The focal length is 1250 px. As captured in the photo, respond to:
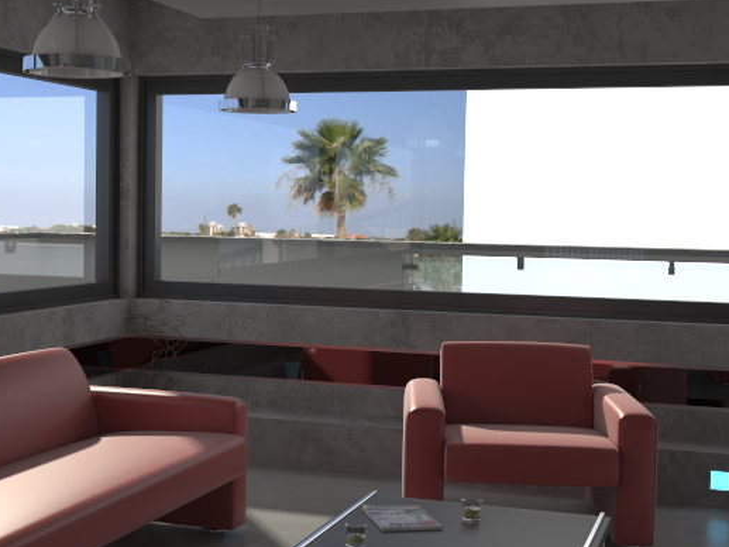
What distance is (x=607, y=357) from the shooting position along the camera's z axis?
744cm

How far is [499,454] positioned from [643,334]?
1897 mm

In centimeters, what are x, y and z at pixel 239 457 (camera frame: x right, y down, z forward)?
(-59, 86, 581)

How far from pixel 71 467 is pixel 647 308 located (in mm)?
3799

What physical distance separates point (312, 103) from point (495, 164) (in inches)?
49.8

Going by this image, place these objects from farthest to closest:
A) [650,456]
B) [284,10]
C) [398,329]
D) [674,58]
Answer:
[398,329], [674,58], [284,10], [650,456]

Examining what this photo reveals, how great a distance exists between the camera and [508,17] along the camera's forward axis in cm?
752

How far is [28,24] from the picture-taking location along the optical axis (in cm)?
705

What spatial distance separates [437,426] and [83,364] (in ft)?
9.23

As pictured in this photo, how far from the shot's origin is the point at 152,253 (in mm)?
8417

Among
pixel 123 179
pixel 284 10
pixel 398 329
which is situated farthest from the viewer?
pixel 123 179

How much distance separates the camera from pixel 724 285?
742cm

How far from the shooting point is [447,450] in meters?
5.86

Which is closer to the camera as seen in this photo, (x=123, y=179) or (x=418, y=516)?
(x=418, y=516)

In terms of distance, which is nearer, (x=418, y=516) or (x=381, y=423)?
(x=418, y=516)

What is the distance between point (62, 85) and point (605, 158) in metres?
3.36

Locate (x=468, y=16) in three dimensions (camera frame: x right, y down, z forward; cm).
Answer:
(63, -155, 759)

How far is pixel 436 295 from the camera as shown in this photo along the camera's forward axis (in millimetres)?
7861

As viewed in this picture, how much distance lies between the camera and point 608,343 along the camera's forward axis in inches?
293

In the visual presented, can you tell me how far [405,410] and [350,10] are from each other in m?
2.13

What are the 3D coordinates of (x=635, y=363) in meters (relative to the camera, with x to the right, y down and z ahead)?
(1.58, 0.52, 7.40)

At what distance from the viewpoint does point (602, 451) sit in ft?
19.2

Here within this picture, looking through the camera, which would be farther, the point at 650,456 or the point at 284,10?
the point at 284,10
